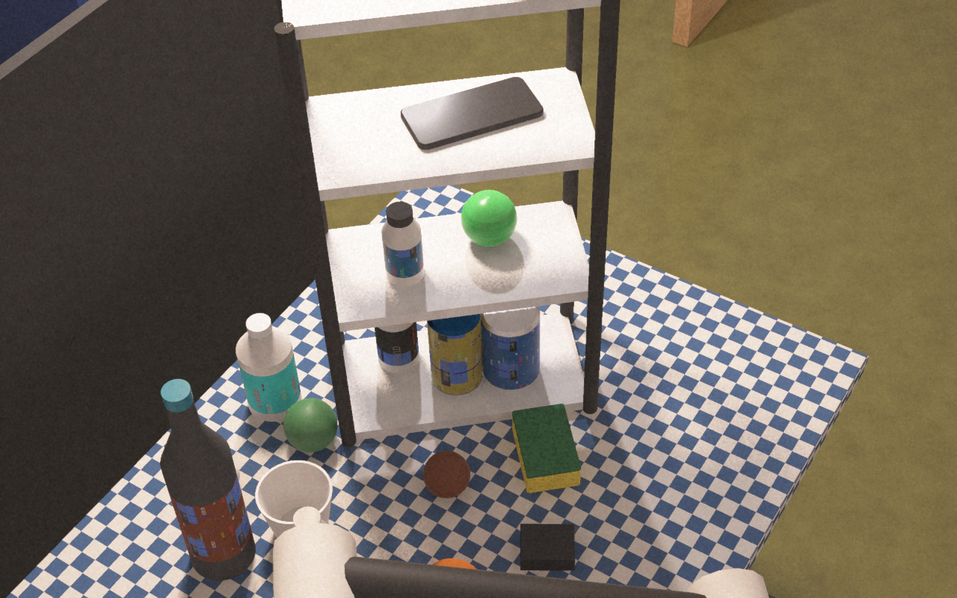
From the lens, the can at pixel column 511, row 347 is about 1.7 metres away.
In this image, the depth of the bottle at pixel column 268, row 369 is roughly 1.7 metres.
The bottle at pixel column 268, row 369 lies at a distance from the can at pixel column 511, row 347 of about 0.3 metres.
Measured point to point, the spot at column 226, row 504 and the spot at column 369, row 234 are 0.4 metres apart.
